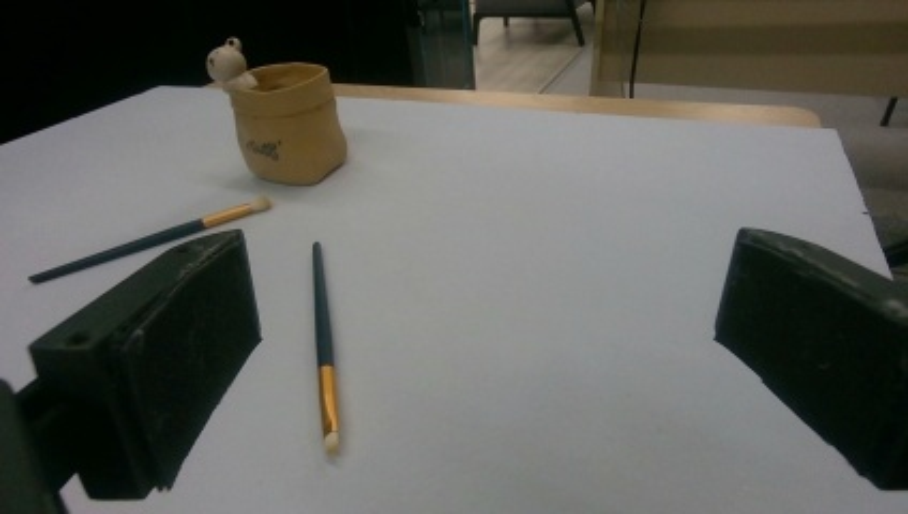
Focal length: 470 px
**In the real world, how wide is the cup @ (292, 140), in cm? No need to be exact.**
8 centimeters

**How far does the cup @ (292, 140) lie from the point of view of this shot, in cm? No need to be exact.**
35 centimeters

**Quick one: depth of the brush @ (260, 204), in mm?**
345 millimeters

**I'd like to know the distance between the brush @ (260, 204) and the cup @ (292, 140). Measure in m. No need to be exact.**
0.05 meters

